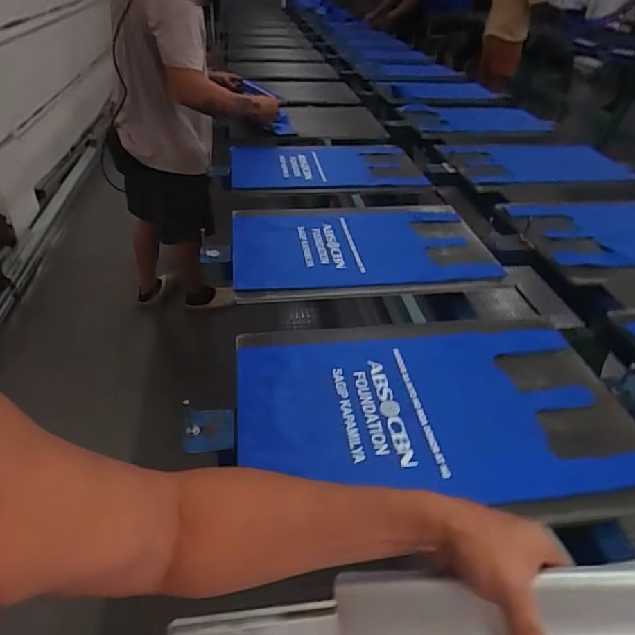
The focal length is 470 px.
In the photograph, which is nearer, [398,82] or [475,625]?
[475,625]

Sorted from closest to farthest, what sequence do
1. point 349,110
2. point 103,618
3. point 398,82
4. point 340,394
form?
point 103,618 < point 340,394 < point 349,110 < point 398,82

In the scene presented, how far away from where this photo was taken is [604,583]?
339 mm

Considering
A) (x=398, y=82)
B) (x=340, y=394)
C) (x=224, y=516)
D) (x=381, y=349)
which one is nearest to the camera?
(x=224, y=516)

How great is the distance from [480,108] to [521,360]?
1416 mm

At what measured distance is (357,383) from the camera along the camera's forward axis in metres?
0.76

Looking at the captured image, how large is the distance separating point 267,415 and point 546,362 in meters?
0.48

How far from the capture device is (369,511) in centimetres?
36.1

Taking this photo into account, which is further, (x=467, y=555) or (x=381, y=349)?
(x=381, y=349)

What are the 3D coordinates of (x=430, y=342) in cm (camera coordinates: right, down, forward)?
(19.8, 4.3, 82.6)

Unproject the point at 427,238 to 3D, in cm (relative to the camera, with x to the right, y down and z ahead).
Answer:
(27.0, -19.3, 115.6)

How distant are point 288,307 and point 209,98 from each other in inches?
34.13

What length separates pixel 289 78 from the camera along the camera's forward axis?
243.6 centimetres

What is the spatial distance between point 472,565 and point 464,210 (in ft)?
4.25

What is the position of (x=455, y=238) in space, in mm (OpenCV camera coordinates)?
(334, -191, 1142)

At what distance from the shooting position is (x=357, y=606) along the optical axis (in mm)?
376

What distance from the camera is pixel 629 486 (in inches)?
24.69

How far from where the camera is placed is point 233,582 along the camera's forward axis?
348 millimetres

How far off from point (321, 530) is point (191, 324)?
6.914 feet

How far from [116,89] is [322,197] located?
962 millimetres

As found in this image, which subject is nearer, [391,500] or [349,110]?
[391,500]

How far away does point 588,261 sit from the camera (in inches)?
41.22

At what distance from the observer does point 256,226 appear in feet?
3.86
